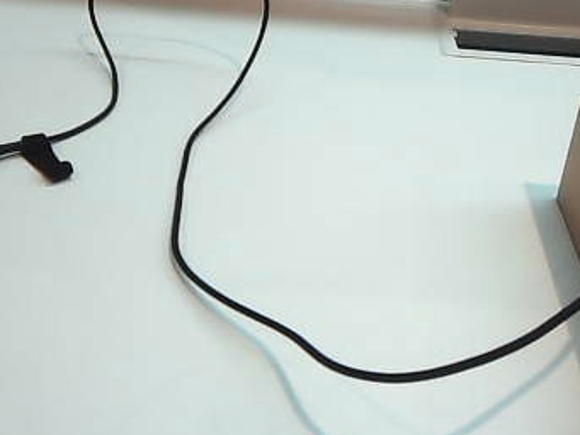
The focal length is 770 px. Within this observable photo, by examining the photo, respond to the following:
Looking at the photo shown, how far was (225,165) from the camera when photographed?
461mm

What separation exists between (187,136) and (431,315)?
210 mm

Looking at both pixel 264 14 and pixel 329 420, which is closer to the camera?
pixel 329 420

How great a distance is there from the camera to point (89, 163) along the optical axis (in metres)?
0.46

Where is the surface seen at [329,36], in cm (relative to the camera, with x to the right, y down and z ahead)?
(3.3, -15.6, 65.6)

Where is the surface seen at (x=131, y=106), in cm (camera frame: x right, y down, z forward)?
(-10.6, -7.5, 52.2)

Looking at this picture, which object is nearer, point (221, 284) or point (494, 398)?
point (494, 398)

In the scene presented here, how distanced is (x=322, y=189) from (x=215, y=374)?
0.15 metres

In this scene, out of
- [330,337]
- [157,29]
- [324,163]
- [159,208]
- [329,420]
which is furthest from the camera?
[157,29]

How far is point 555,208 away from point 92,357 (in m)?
0.27

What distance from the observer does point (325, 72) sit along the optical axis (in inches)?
23.22

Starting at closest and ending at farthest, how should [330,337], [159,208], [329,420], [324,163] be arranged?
[329,420] → [330,337] → [159,208] → [324,163]

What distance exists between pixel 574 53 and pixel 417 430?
460mm

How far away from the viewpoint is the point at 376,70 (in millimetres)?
598

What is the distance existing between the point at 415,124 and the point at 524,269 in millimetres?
163

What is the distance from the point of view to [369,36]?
0.66 m

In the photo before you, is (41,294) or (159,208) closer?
(41,294)

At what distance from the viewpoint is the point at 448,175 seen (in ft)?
1.52

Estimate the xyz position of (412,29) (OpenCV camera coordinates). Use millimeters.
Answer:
(110, -169, 679)

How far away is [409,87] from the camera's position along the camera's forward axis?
0.57 meters

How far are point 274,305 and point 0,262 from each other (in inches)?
5.20

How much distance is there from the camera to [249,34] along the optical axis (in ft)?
2.12

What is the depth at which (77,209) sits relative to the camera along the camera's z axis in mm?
417
